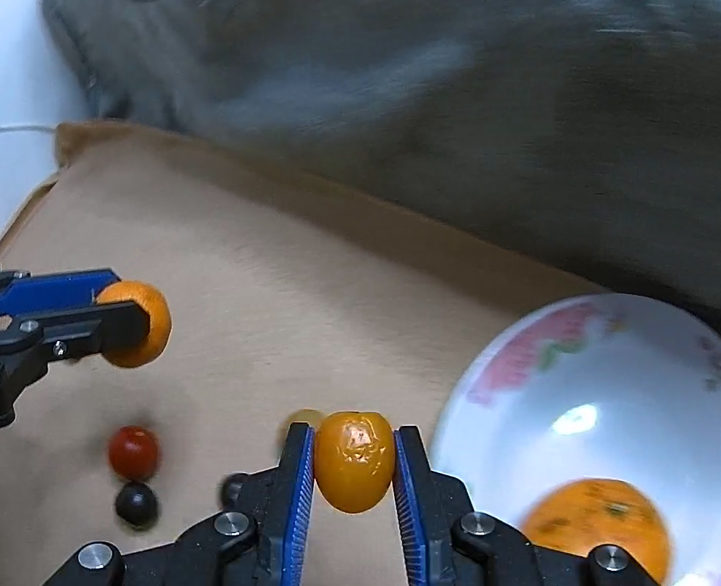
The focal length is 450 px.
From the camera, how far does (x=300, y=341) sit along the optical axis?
25.8 centimetres

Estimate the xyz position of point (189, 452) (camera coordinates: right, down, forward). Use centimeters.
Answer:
(-11.1, 10.2, 26.0)

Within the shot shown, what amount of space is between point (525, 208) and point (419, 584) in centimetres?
17.7

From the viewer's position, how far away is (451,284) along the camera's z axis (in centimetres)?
23.8

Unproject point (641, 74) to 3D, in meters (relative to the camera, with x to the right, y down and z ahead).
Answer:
(0.083, -0.066, 0.101)

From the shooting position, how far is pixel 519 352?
199 millimetres

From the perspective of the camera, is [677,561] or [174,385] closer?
[677,561]

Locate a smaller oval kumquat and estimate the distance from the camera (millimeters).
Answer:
(354,461), 105 millimeters

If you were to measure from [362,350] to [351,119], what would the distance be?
12.2 centimetres

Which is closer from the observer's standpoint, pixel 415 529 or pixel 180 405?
pixel 415 529

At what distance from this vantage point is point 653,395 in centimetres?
17.9

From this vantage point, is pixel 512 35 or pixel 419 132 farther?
pixel 419 132

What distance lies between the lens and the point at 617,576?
0.06 m

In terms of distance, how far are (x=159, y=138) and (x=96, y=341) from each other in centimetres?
27.7

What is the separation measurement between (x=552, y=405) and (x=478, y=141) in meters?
0.13

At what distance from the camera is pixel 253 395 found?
0.844 feet

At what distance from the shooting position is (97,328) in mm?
157

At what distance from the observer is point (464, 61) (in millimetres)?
133
